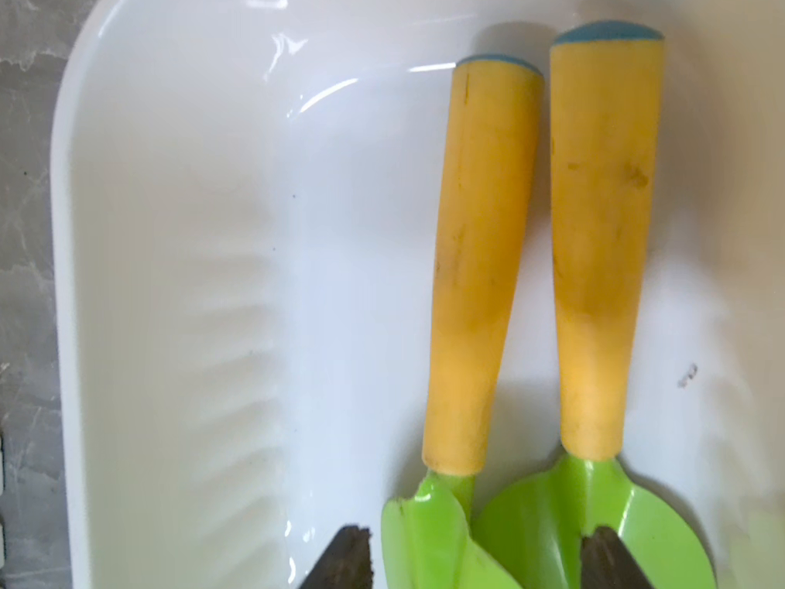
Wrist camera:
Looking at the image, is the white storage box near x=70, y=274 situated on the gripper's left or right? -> left
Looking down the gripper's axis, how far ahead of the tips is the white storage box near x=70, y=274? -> approximately 44 millimetres
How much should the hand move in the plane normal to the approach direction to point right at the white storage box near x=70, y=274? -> left 93 millimetres and up 30 millimetres
